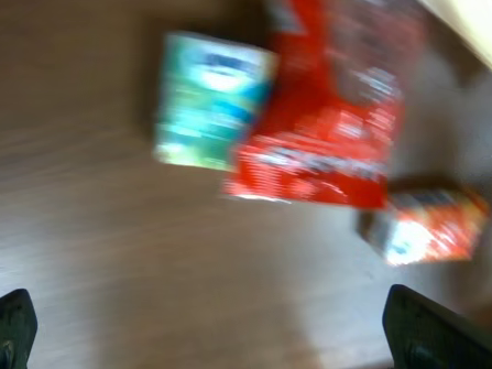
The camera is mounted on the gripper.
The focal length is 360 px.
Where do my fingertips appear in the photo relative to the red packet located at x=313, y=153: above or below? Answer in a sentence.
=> In the photo, the fingertips are below the red packet located at x=313, y=153.
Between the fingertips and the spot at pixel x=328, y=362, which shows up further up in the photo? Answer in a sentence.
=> In the photo, the fingertips appear further up.
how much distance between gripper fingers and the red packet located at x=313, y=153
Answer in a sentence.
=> That's about 13.4 centimetres.
